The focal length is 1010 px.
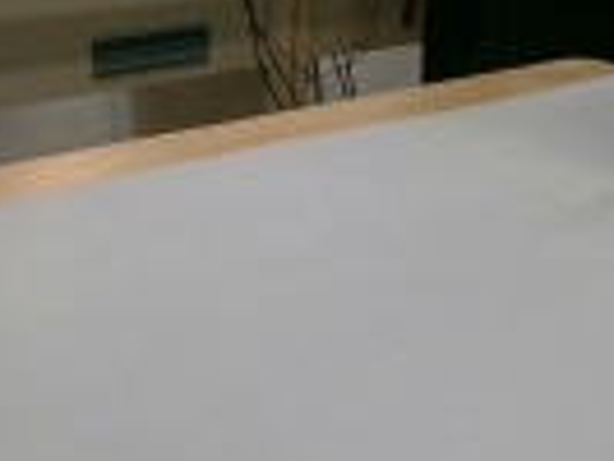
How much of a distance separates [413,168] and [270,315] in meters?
0.163

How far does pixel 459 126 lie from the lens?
0.545 meters

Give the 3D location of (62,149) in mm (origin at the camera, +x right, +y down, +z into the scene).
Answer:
(-548, -178, 2258)

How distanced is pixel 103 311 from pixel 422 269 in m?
0.120

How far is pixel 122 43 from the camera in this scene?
158.6cm

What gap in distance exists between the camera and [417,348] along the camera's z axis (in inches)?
12.89

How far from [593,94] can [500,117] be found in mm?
78

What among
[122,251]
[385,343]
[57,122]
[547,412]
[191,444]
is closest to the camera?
[191,444]

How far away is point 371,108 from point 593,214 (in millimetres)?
224

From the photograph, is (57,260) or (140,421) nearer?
(140,421)

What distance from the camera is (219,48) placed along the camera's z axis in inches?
66.79

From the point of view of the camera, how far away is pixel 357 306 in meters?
0.353

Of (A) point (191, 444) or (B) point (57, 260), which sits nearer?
(A) point (191, 444)

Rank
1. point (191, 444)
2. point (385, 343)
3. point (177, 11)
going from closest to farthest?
1. point (191, 444)
2. point (385, 343)
3. point (177, 11)

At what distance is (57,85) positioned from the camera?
5.071 ft

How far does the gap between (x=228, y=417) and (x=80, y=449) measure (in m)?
0.043

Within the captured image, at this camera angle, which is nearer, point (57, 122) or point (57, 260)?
point (57, 260)

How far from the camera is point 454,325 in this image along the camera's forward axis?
1.128ft

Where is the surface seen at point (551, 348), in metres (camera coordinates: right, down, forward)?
(0.081, 0.039, 0.331)

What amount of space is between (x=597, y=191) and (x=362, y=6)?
4.598ft

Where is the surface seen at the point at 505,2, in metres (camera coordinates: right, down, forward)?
(0.289, -0.330, 1.510)

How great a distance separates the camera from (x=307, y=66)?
5.898 feet

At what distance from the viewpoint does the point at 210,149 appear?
0.554 meters
